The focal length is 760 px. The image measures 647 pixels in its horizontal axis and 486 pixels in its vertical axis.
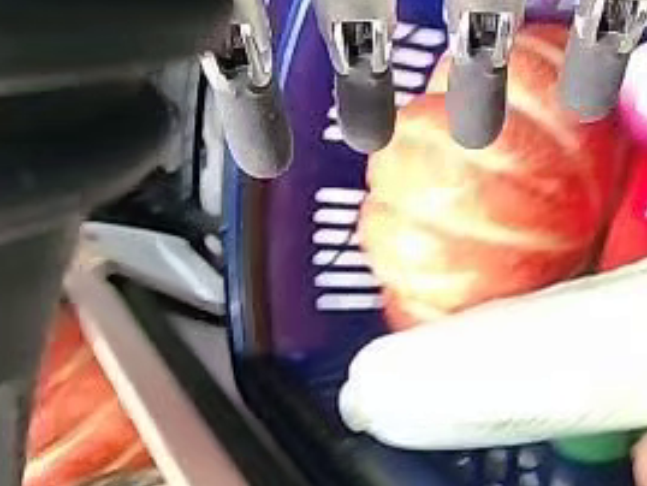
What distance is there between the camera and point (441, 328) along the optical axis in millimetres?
423

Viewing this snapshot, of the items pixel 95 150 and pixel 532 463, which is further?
pixel 532 463

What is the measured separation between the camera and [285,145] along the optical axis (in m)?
0.176

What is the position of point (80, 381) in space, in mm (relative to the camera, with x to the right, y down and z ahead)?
(-150, 88, 493)

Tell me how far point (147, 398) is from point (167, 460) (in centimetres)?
6.5

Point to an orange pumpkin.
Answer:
(82,412)

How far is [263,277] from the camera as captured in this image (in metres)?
0.531

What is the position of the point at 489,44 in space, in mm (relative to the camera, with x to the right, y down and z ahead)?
(34, -41, 160)

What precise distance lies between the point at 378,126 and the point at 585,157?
0.289 m

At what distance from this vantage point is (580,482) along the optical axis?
0.422 meters

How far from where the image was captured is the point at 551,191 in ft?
1.424

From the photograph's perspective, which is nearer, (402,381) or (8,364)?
(8,364)

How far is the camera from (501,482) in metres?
0.437

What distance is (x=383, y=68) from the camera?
168 mm

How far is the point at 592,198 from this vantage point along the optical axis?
43.5 centimetres

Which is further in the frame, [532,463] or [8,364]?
[532,463]

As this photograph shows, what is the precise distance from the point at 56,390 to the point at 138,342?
2.91 inches

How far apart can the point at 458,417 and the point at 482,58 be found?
283 millimetres
